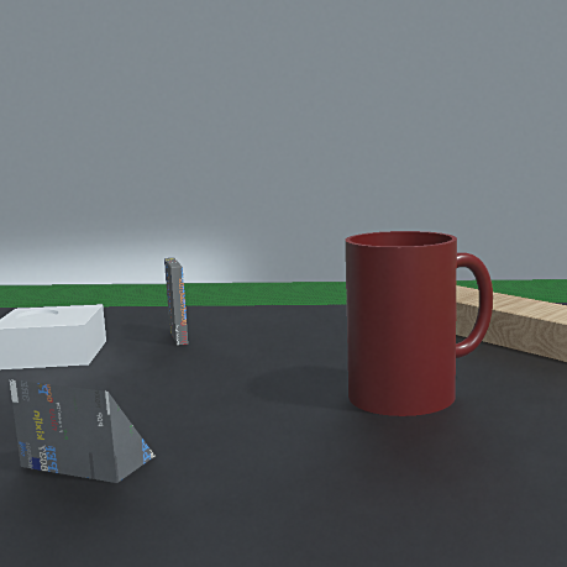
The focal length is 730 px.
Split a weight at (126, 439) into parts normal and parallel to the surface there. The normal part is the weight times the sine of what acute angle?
Approx. 0 deg
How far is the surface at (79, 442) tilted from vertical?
Approx. 0 deg
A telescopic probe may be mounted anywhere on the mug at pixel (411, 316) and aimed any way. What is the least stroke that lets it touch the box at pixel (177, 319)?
Approx. 18 centimeters
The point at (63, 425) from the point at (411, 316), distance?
Approx. 20 centimeters
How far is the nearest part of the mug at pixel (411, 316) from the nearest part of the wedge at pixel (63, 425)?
Approx. 13 centimeters
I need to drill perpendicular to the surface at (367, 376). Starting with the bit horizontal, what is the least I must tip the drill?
Approx. 0 deg
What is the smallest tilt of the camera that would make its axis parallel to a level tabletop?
Approx. 12 deg
